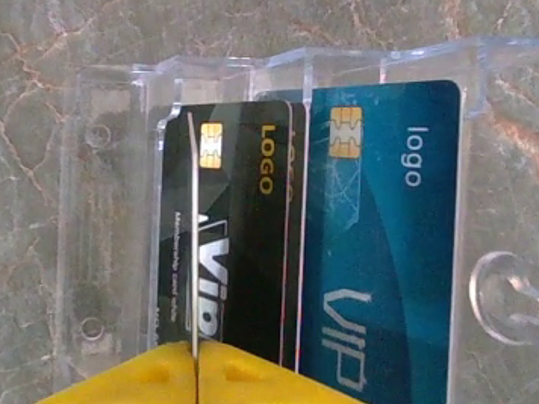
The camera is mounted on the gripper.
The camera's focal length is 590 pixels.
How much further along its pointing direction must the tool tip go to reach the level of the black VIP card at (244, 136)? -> 5.4 cm
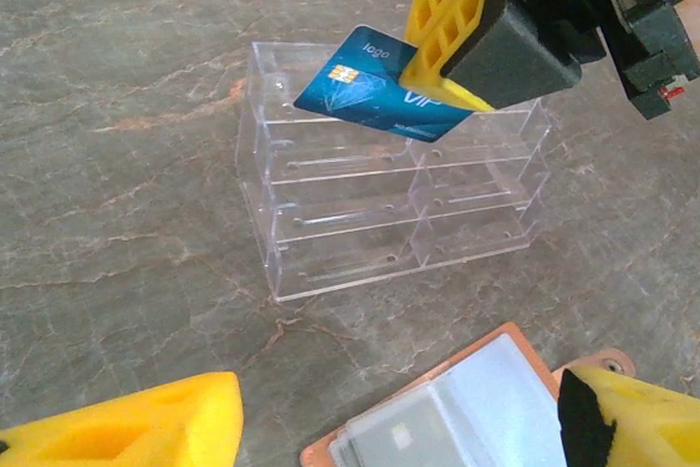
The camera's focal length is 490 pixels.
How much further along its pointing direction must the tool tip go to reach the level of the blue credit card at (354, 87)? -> 14.2 cm
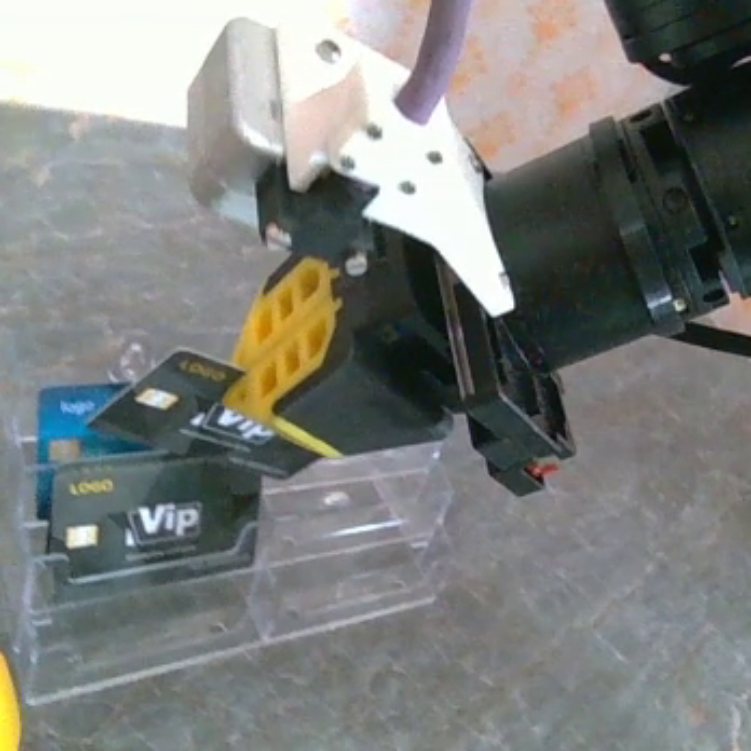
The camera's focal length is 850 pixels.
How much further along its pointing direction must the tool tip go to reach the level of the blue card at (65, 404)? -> 20.8 cm
